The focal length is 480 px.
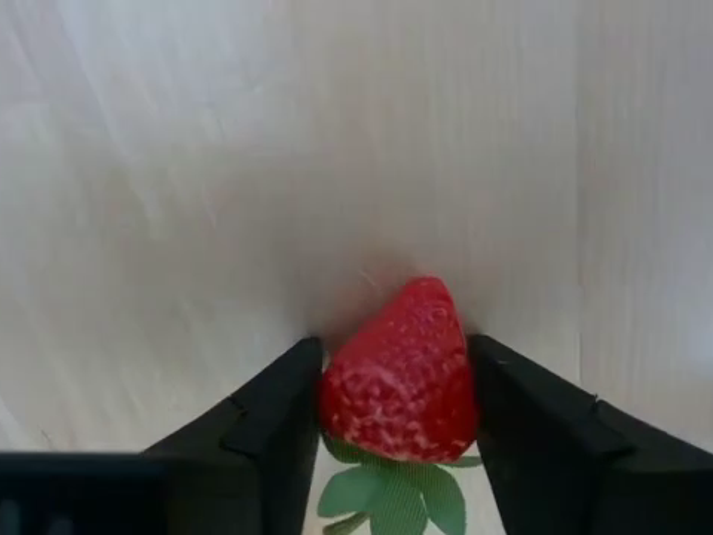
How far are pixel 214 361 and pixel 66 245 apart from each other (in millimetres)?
40

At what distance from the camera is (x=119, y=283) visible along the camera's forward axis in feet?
0.334

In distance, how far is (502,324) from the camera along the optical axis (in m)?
0.108

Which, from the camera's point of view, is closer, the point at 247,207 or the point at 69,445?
the point at 247,207

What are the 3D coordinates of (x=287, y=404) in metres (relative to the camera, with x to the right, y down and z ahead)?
(-0.010, 0.020, 0.071)

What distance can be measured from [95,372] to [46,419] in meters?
0.021

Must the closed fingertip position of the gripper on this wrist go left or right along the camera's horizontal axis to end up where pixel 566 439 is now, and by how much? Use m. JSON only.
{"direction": "right", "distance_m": 0.021}

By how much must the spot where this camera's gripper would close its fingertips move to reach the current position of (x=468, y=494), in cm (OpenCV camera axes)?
(2.2, 3.7, 1.2)

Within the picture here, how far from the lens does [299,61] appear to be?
0.087 metres

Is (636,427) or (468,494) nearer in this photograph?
(636,427)

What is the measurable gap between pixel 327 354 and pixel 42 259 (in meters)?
0.065

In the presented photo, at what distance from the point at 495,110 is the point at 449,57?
1.3cm

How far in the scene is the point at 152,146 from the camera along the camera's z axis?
0.092 metres

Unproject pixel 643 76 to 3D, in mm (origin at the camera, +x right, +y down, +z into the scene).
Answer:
(53, -35, 91)

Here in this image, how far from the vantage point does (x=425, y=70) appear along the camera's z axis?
3.50 inches

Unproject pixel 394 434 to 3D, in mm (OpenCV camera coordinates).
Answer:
(7, 31, 89)

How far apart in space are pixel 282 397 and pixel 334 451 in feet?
0.115

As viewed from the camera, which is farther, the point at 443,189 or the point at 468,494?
the point at 468,494

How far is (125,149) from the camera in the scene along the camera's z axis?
0.092 metres

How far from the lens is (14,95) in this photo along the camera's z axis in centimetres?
8.7

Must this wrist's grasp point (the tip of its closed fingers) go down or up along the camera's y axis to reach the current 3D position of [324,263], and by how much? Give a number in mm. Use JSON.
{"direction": "up", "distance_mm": 21}

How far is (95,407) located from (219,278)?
0.048 meters

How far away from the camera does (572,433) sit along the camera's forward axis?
6.3 cm

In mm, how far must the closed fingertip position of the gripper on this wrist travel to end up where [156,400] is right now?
56

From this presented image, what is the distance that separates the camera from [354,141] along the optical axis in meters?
0.093

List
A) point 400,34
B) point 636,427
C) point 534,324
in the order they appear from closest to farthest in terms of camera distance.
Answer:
point 636,427
point 400,34
point 534,324

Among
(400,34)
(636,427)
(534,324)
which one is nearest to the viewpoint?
(636,427)
